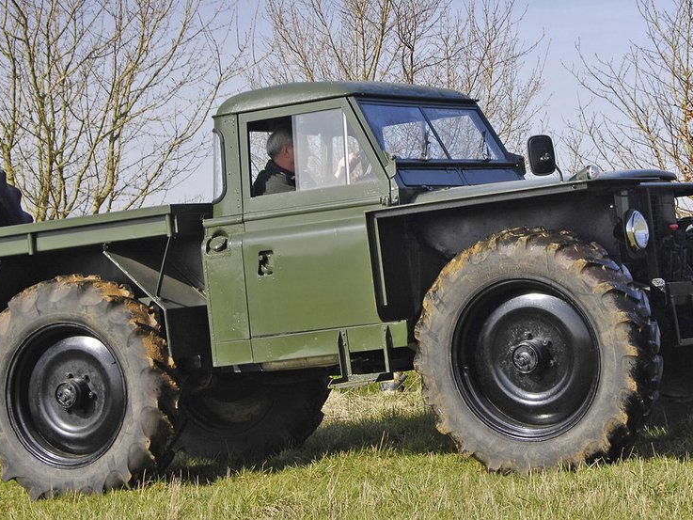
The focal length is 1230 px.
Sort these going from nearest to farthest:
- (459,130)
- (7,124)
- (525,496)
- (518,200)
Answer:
(525,496), (518,200), (459,130), (7,124)

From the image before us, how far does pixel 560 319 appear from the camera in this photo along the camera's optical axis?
6593 millimetres

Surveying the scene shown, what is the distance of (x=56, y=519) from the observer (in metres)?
6.67

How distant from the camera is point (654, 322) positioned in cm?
643

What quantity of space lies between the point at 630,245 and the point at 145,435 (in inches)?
124

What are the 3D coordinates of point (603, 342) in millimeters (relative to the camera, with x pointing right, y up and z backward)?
(1327, -428, -6349)

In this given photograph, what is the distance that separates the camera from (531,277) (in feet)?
21.6

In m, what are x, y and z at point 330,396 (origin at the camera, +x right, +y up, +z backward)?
(-0.15, -1.30, -11.77)

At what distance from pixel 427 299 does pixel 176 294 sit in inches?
72.5

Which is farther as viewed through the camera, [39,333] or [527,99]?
[527,99]

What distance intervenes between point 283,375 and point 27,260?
1.99 m

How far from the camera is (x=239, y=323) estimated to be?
7.64 meters

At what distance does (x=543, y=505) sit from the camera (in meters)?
5.60

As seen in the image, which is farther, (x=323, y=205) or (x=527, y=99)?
(x=527, y=99)

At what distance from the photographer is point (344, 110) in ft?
24.7

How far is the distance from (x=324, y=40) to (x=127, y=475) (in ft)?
29.7

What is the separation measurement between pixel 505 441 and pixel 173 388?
2159 mm

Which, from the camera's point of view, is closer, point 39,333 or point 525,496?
point 525,496

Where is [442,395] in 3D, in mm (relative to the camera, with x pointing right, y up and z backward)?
(534, -753, -6846)

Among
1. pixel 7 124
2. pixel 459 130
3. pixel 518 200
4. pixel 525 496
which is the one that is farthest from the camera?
pixel 7 124

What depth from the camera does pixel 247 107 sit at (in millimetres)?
7765

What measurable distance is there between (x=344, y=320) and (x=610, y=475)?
1905mm

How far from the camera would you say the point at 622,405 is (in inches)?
248
